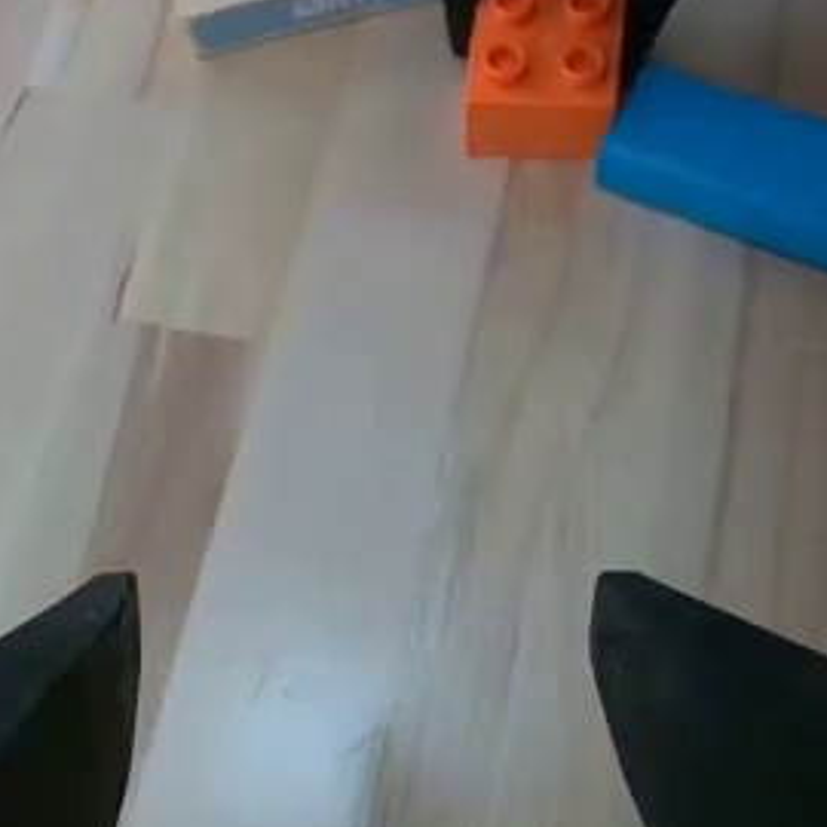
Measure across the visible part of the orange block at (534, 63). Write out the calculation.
Actual size ≈ 3.1 cm
Edges: (470, 61), (617, 67)
Size in pixels = √((617 - 470)² + (67 - 61)²) = 147 px
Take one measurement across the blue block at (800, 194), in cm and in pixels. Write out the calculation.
Actual size ≈ 2.8 cm
Edges: (782, 251), (826, 120)
Size in pixels = √((826 - 782)² + (251 - 120)²) = 138 px
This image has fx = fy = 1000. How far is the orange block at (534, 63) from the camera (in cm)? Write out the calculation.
Depth = focal length · actual size / size in pixels = 1000 · 3.1 / 147 = 21.1 cm
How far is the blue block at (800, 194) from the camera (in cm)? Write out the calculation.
Depth = focal length · actual size / size in pixels = 1000 · 2.8 / 138 = 20.3 cm
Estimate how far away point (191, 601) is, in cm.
20.7
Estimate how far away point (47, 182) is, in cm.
25.2
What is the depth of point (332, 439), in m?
0.21
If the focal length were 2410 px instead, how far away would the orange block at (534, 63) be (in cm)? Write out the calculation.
Depth = focal length · actual size / size in pixels = 2410 · 3.1 / 147 = 50.8 cm
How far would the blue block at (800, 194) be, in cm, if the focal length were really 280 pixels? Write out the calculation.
Depth = focal length · actual size / size in pixels = 280 · 2.8 / 138 = 5.7 cm
